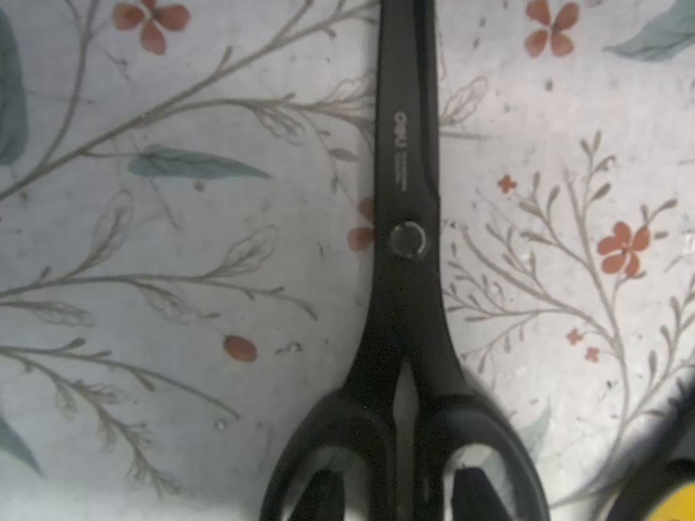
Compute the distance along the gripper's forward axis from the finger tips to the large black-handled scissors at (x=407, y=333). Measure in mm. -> around 13 mm
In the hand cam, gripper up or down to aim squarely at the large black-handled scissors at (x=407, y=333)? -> up
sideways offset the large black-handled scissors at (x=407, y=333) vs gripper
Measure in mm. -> right by 3 mm
